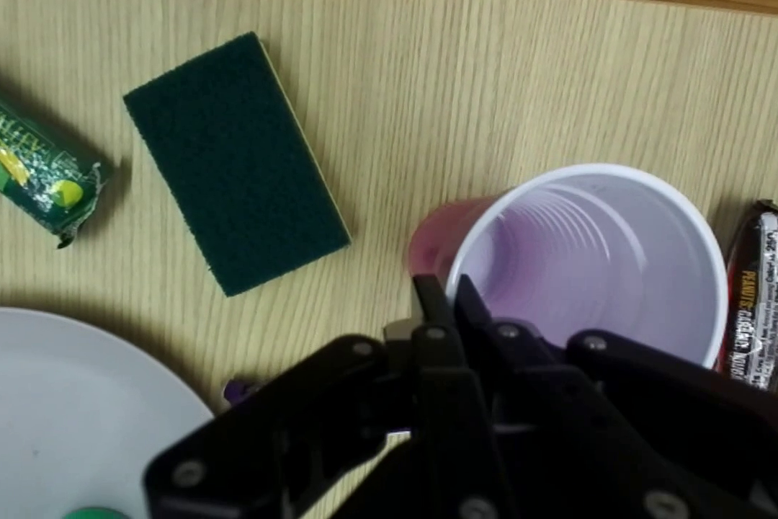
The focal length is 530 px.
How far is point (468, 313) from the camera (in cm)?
14.3
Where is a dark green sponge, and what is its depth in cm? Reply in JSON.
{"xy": [212, 116], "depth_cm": 24.9}
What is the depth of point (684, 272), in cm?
16.8
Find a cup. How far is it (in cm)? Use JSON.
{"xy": [583, 251], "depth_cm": 20.8}
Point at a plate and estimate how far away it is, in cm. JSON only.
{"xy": [33, 409], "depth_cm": 29.3}
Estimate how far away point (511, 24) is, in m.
0.259
